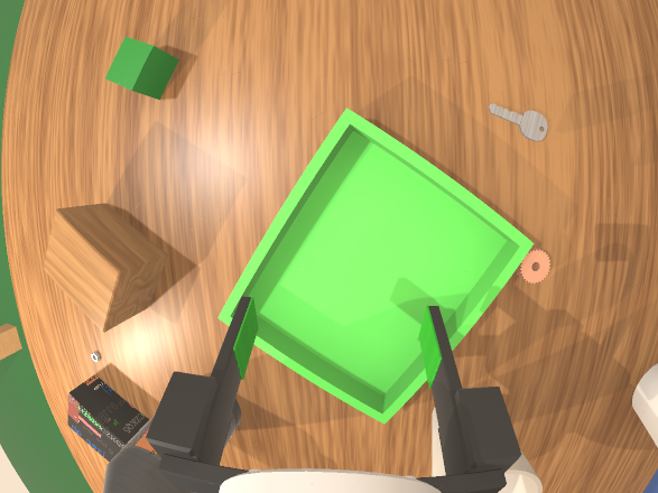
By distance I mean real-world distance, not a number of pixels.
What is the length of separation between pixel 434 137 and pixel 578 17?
0.575 feet

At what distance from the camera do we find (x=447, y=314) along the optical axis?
23.3 centimetres

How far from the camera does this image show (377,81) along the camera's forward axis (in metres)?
0.21

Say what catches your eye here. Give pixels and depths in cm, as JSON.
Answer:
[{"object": "tray", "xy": [372, 267], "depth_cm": 23.5}, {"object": "cube", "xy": [141, 67], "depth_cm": 20.2}, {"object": "key", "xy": [524, 121], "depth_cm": 20.0}, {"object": "block", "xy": [102, 263], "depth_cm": 20.5}, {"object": "gear", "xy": [537, 268], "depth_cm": 20.9}, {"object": "box", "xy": [102, 417], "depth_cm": 26.9}]

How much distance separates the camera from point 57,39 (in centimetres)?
25.0

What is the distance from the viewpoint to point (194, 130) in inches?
9.53

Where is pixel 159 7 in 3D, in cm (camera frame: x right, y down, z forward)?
(-15.8, -21.6, 22.8)

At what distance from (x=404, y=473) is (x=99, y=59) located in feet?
1.64

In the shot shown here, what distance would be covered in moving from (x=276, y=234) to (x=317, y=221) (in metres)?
0.03

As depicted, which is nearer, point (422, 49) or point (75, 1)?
point (422, 49)

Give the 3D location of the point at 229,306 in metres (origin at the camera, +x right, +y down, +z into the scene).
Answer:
(-0.071, 0.042, 0.231)

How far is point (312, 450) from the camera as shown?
277 millimetres

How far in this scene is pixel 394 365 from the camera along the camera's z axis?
24.6 centimetres

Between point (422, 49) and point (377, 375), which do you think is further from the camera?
point (377, 375)

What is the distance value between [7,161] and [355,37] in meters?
0.44

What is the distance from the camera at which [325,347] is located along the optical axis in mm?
252

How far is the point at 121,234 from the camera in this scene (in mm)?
242
